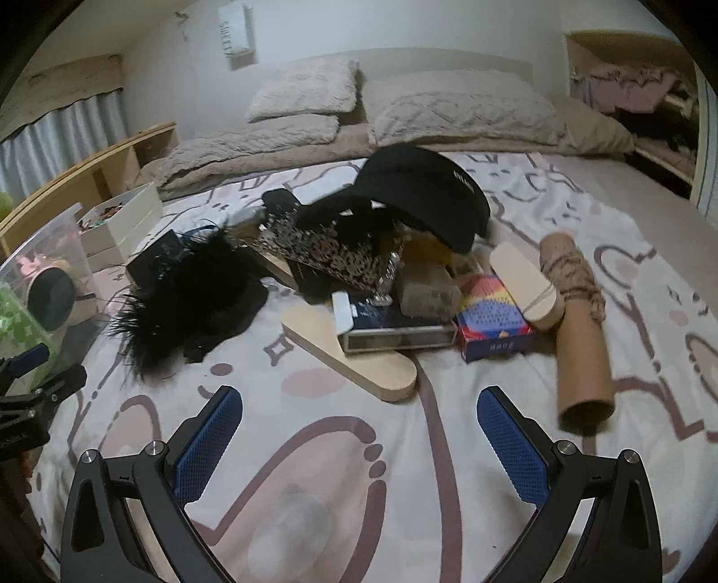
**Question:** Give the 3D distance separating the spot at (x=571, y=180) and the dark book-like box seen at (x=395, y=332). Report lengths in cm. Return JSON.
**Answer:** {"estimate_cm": 57.2}

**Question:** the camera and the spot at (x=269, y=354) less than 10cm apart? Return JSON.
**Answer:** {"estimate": false}

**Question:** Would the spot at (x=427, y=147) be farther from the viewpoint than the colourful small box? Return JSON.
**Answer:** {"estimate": true}

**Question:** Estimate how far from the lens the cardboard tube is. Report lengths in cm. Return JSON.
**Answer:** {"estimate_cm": 13.9}

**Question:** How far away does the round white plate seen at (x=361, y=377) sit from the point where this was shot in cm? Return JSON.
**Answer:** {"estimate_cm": null}

